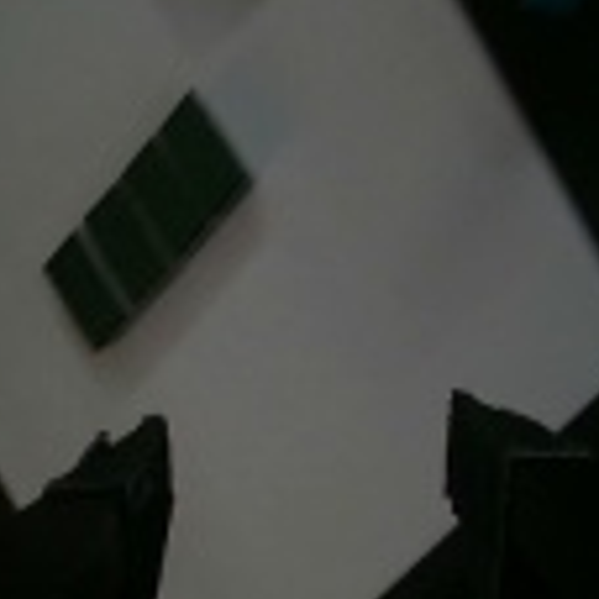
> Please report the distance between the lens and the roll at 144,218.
Close to 37.0 cm.
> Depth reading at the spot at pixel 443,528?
It's 39.4 cm away.
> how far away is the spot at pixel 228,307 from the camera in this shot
Close to 39.9 cm.
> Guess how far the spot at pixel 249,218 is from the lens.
Estimated at 40.0 cm.
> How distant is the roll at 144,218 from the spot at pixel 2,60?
Close to 10.3 cm.
